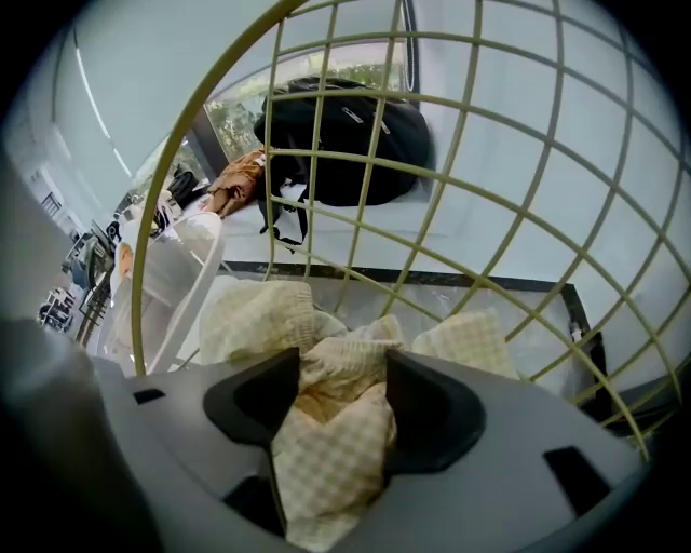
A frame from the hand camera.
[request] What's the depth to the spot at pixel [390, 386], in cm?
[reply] About 7.9 cm.
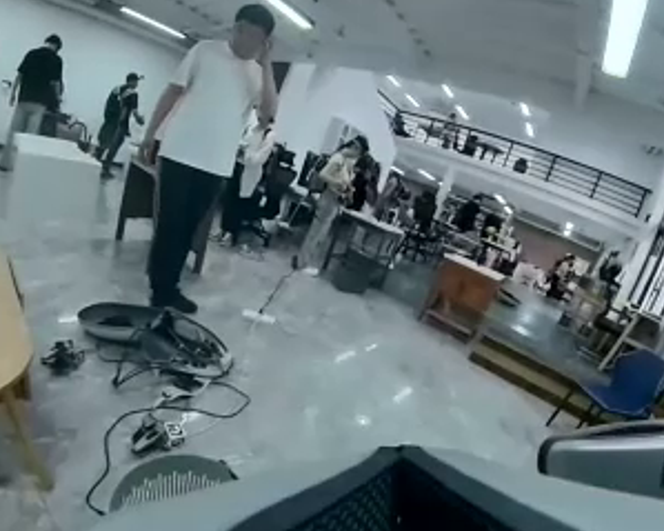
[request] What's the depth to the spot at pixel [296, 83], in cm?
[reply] About 472.3 cm.
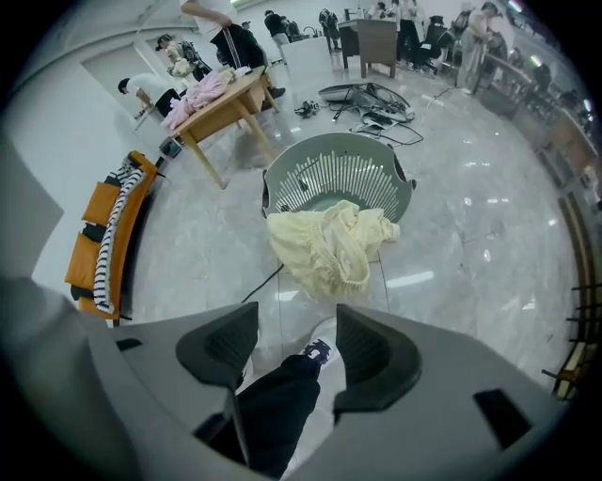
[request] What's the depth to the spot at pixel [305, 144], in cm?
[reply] About 37.4 cm.
